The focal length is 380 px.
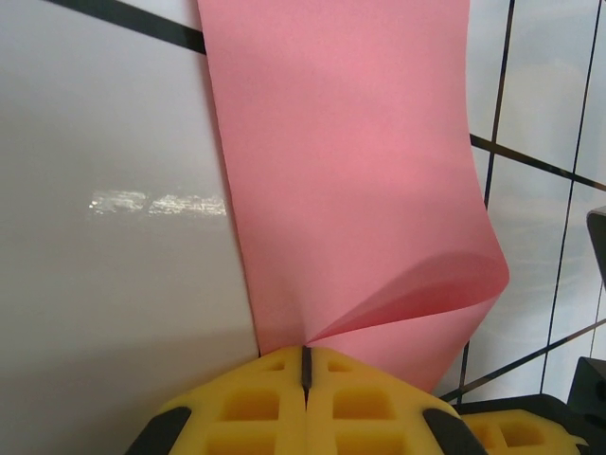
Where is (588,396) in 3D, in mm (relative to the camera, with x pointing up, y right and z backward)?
(-57, 99, -128)

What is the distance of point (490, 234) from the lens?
15.2 centimetres

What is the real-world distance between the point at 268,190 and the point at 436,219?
0.07m

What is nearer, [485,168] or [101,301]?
[101,301]

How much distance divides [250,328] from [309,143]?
0.148ft

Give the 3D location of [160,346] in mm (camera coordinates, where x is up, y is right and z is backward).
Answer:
(-23, -28, -73)

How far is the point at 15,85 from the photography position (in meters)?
0.06

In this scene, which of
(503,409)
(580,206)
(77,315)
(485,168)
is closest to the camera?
(77,315)

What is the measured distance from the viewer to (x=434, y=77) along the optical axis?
11.6 centimetres

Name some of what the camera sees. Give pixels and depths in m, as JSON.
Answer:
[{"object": "sheet", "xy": [349, 171], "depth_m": 0.098}]

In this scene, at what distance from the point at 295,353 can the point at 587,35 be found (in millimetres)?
228

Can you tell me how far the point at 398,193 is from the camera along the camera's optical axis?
11.2 centimetres

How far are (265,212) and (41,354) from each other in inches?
1.89

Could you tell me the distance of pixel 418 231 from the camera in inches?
4.73

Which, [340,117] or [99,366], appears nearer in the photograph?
[99,366]

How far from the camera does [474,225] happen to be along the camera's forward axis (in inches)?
5.60

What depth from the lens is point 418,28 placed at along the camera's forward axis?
0.11 metres

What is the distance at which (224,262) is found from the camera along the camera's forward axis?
0.08m
